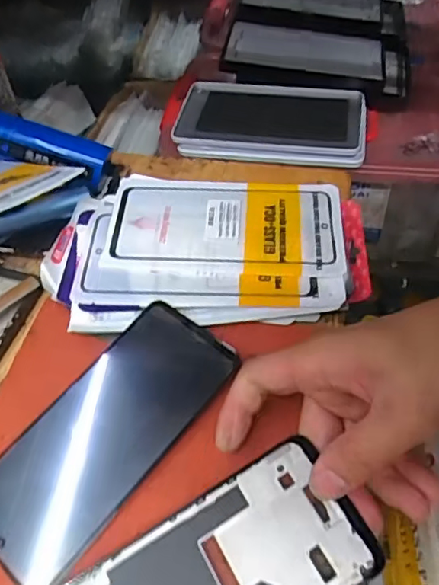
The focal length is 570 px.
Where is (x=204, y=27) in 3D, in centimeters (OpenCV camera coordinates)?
(-1.8, -32.9, 67.1)

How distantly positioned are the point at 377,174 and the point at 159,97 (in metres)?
0.335

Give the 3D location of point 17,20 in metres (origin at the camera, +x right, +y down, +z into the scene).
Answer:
(-0.293, -0.394, 0.785)

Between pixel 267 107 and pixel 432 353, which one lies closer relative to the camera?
pixel 432 353

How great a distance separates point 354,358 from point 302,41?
1.383ft

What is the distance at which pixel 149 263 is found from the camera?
1.324 feet

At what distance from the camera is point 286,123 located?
0.536 m

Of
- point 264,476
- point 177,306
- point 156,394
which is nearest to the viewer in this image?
point 264,476

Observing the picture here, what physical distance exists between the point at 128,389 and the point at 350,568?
0.152 m

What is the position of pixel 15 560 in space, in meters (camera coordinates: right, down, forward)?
(-0.104, 0.136, 0.310)

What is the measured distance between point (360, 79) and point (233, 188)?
207 millimetres

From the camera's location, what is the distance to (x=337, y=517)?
0.976 ft

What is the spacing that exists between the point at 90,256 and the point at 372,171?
272mm

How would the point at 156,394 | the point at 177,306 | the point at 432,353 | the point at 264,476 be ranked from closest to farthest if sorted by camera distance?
the point at 432,353 < the point at 264,476 < the point at 156,394 < the point at 177,306

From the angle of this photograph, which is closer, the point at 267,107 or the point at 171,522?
the point at 171,522

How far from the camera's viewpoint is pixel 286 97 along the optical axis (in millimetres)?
562

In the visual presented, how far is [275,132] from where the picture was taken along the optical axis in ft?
1.727

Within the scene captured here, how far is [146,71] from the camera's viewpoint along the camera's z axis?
0.708 m

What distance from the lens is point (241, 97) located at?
1.861 ft

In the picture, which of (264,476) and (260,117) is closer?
(264,476)

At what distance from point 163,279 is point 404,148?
0.287 meters

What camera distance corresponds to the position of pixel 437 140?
0.530 metres

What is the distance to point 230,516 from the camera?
302mm
